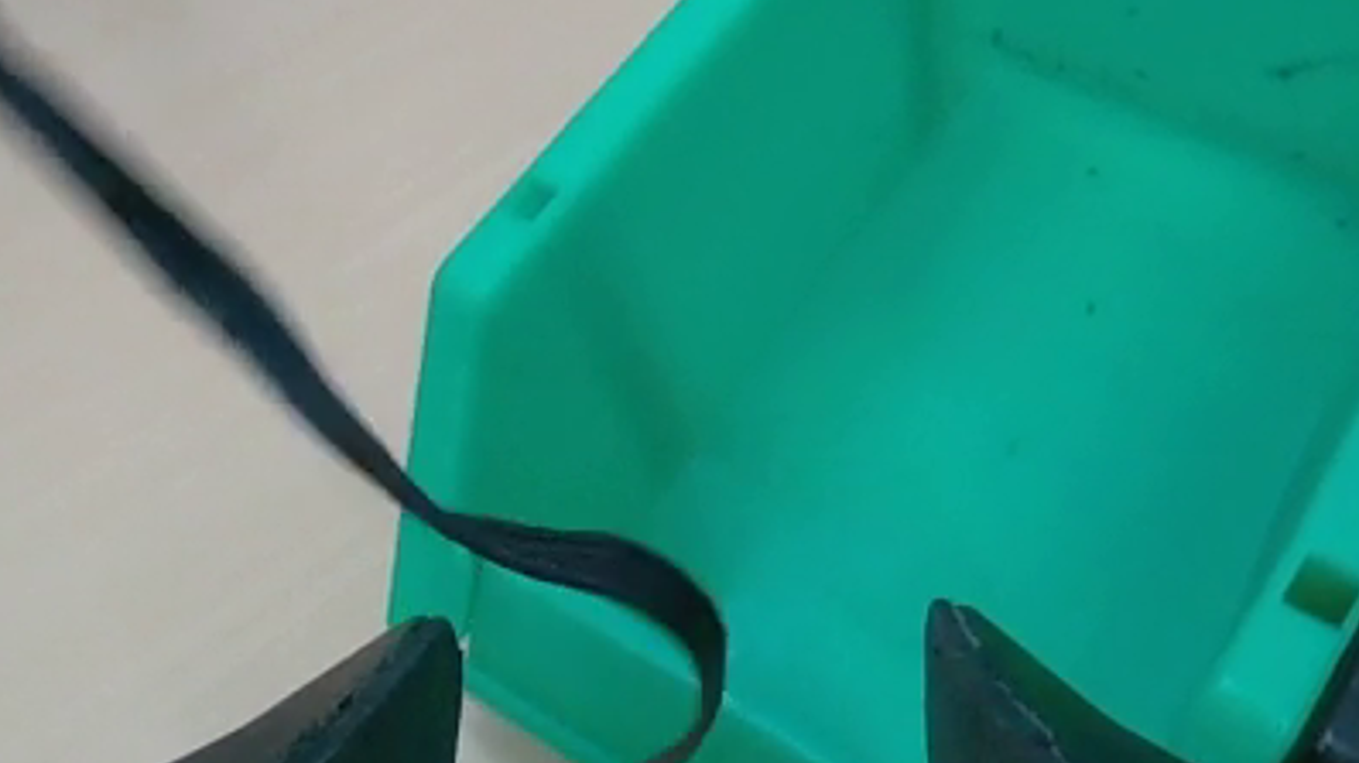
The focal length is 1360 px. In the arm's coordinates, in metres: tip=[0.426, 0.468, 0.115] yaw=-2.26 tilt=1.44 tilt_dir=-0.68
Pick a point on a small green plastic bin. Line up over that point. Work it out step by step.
Small green plastic bin: at (1045, 251)
Spot straight below the gripper: (737, 761)
Error right in the picture ≈ 0.057 m
Error up in the picture ≈ 0.109 m
Picture right, in the arm's axes = (cos(yaw), sin(yaw)) = (cos(-2.26), sin(-2.26)) = (-0.636, -0.772)
Picture up, in the arm's axes = (-sin(yaw), cos(yaw)) = (0.772, -0.636)
Move = error right · picture right + error up · picture up = 0.057 · (-0.636, -0.772) + 0.109 · (0.772, -0.636) = (0.048, -0.113) m
Goal = tip + move = (0.426, 0.468) + (0.048, -0.113) = (0.474, 0.355) m
Distance to move = √(0.048² + (-0.113)²) = 0.123 m
Already lined up (within 0.02 m)? 0.123 ≥ 0.02, so no
